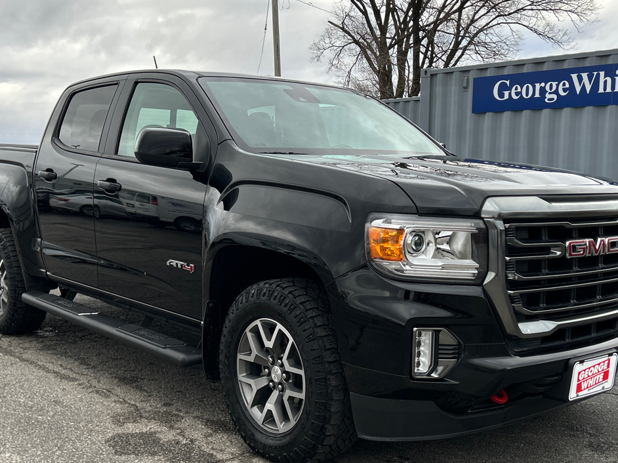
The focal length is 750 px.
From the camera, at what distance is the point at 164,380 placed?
15.7 feet

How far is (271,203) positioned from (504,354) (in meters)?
1.21

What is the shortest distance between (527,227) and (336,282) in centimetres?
79

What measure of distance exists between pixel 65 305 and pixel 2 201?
114cm

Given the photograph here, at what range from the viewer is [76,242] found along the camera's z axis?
16.1 ft

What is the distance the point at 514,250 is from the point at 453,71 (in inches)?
375

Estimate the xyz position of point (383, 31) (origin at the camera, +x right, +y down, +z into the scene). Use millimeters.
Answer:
(3267, -8760, 33194)

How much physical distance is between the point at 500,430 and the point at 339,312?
4.58 feet

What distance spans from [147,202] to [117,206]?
1.15ft

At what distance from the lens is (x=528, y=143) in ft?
36.1

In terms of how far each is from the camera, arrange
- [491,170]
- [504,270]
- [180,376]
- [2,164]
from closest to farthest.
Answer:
[504,270], [491,170], [180,376], [2,164]

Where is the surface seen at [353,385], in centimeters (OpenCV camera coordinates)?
(18, 62, 300)

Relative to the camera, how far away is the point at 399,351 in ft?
9.37

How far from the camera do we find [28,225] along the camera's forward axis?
5.45 metres

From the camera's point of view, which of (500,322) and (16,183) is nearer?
(500,322)

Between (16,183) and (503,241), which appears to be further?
(16,183)

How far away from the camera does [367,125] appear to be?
15.3 feet

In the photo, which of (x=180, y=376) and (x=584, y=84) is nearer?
(x=180, y=376)

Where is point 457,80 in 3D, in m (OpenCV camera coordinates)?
(2.34, -2.38, 11.91)

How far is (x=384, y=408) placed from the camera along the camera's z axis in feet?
9.68

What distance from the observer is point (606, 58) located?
996 centimetres

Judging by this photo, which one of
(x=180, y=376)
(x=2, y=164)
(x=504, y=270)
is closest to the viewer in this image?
(x=504, y=270)

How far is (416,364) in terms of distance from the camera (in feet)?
9.38
